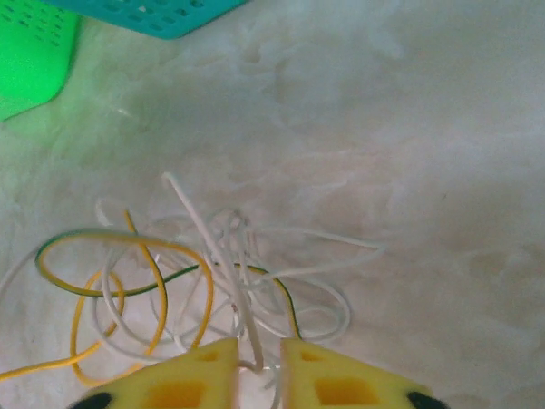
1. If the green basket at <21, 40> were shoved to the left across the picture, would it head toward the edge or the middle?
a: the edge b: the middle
a
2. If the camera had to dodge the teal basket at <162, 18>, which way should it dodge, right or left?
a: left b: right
b
